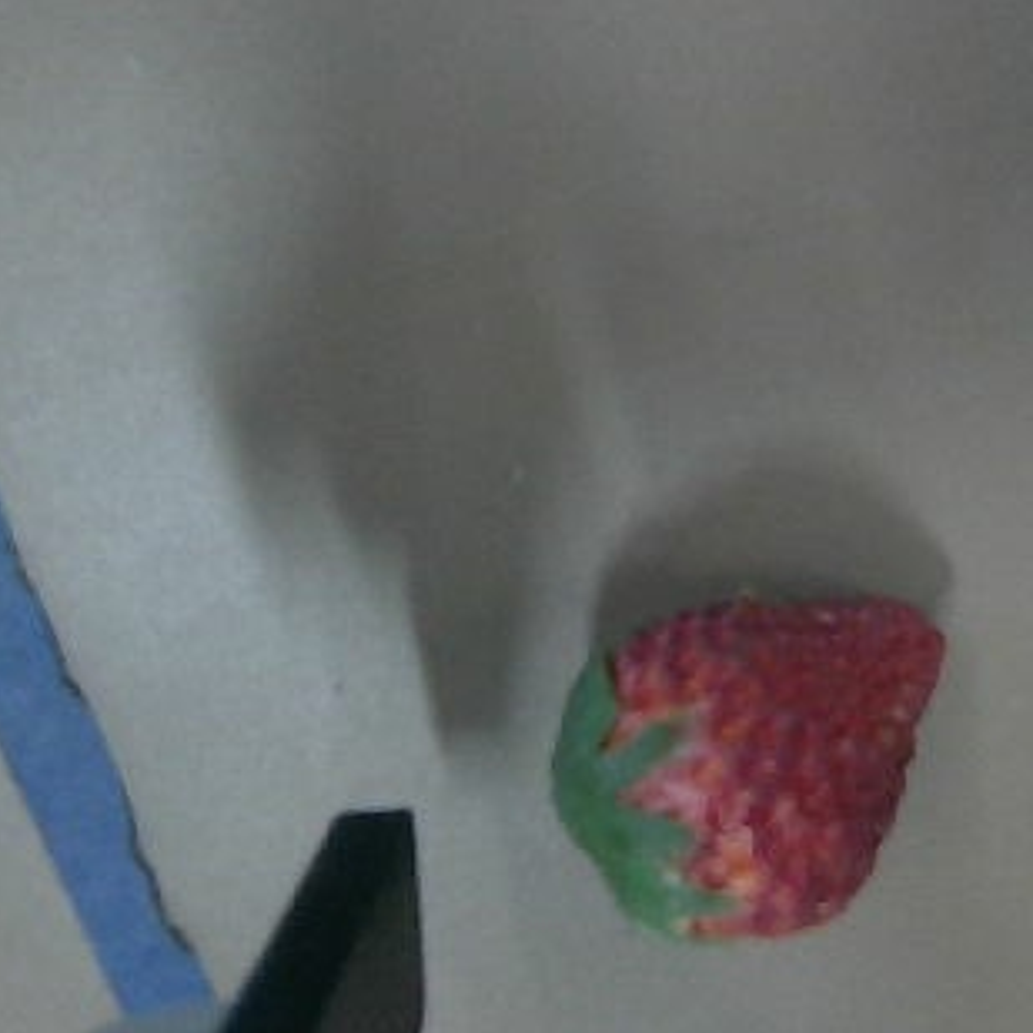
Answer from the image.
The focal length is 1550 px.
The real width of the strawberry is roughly 3 centimetres.
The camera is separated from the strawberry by 14 centimetres.
